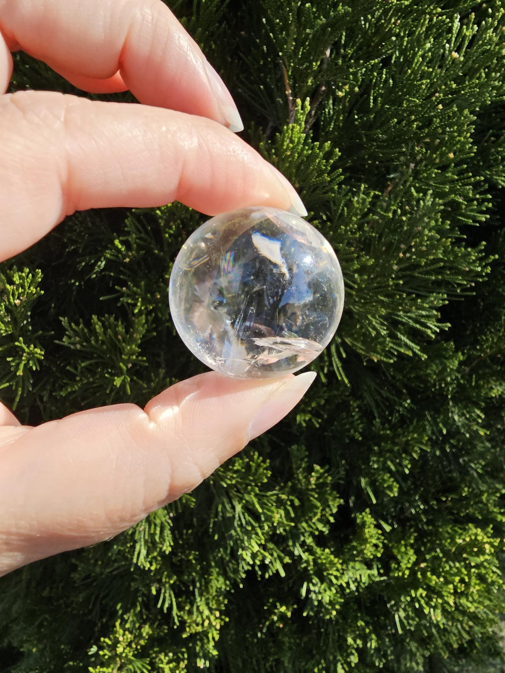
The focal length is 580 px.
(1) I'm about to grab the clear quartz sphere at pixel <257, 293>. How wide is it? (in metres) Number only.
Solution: 0.036
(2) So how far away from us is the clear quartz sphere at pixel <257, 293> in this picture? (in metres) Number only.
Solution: 0.115
